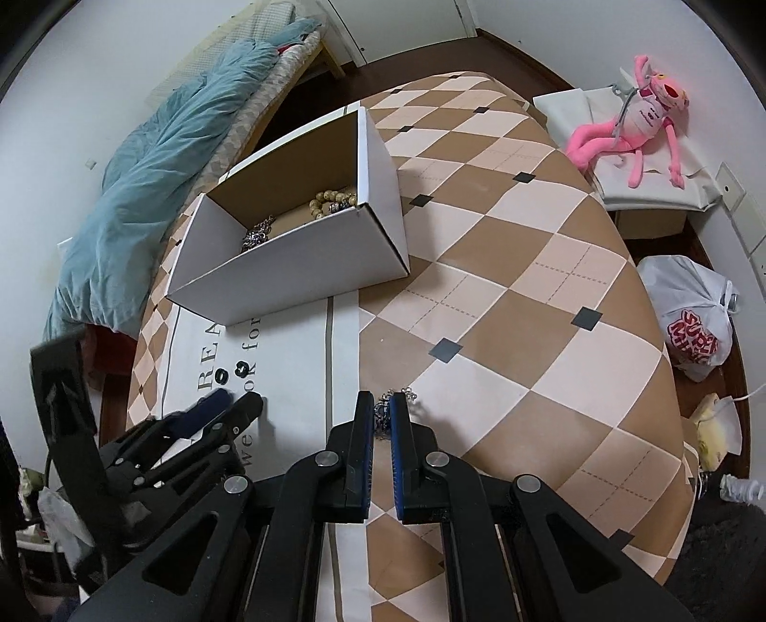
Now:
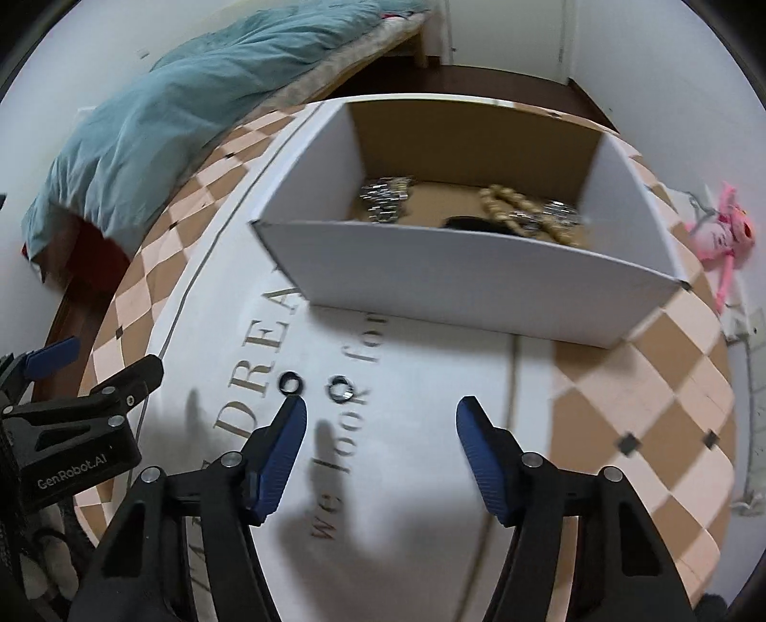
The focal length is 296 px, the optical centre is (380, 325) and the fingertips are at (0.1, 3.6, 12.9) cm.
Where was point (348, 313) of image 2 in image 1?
[243, 323]
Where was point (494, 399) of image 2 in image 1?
[320, 346]
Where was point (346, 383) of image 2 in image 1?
[244, 364]
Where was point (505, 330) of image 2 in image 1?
[324, 296]
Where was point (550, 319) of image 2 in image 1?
[340, 277]
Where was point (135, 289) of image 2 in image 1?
[144, 358]
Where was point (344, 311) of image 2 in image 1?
[242, 323]
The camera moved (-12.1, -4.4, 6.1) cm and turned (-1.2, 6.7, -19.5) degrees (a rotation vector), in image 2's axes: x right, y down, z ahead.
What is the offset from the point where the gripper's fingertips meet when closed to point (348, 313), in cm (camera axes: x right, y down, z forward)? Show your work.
Same point in image 1: (243, 323)
Lens distortion: too large to triangulate
Depth ~ 16.3 cm
Right of the camera = (x - centre x) * depth / focal length = (348 - 380) * 16.3 / 296 = -1.8 cm
Down from the camera = (y - centre y) * depth / focal length = (313 - 325) * 16.3 / 296 = -0.7 cm
Offset = (right, down, depth) - fingertips = (-1.8, -0.7, 16.3) - (0.1, 3.6, 12.9) = (-1.9, -4.3, 3.4) cm
Would closing now pinch that exact spot? no
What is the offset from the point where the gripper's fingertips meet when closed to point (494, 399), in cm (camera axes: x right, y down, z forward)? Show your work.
Same point in image 1: (320, 346)
Lens distortion: small
With the camera's turn undone = (320, 346) rotated by (1.2, -6.7, 19.5) degrees = (281, 313)
Shift in x = 281 - 494 = -213 px
Pixels from centre = 281 - 380 = -99 px
Depth = (focal length * move right - pixels from centre * move ahead) / shift = (296 * (-12.1) - (-99) * 6.1) / (-213) = (-3581.6 - (-603.9)) / (-213) = -2977.7 / (-213) = 14.0 cm
Right of the camera ~ 5.8 cm
Down from the camera ~ 3.8 cm
Offset = (right, down, depth) - fingertips = (5.8, 3.8, 14.0) - (0.1, 3.6, 12.9) = (5.7, 0.2, 1.1) cm
Would closing now pinch that exact spot? no
